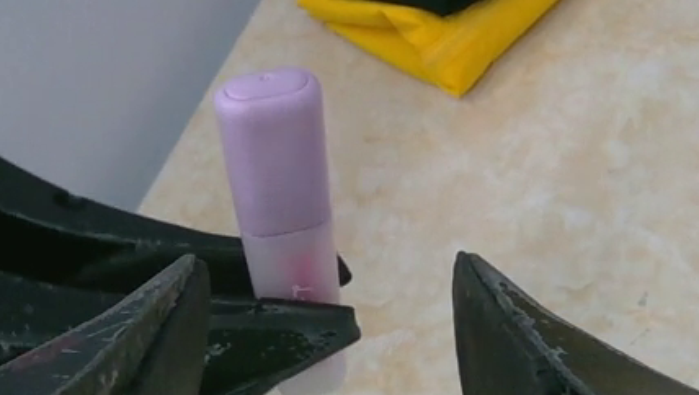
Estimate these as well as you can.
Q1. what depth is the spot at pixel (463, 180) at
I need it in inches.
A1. Looks like 21.9 inches.

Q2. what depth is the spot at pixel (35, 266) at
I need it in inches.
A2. Looks like 7.1 inches.

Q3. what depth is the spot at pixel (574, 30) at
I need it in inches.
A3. Looks like 22.6 inches.

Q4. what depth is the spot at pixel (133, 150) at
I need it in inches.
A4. Looks like 30.8 inches.

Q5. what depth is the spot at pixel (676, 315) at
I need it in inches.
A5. Looks like 16.9 inches.

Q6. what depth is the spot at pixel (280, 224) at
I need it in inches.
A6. Looks like 6.7 inches.

